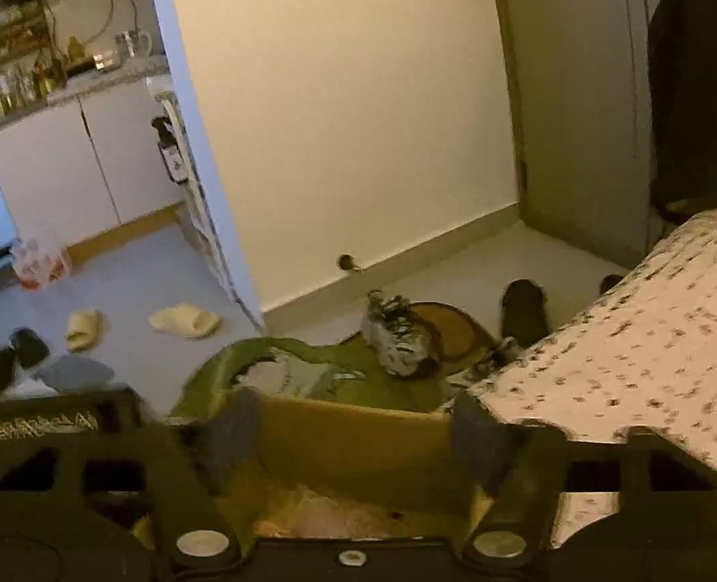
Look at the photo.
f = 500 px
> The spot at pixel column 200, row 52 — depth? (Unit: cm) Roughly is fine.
98 cm
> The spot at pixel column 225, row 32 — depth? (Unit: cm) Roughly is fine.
98 cm
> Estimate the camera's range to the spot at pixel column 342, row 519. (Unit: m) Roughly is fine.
0.28 m
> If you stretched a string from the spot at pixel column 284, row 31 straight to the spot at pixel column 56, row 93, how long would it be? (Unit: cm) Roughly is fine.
141 cm
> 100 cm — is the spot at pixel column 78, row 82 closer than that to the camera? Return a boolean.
False
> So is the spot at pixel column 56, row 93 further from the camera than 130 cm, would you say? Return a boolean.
True
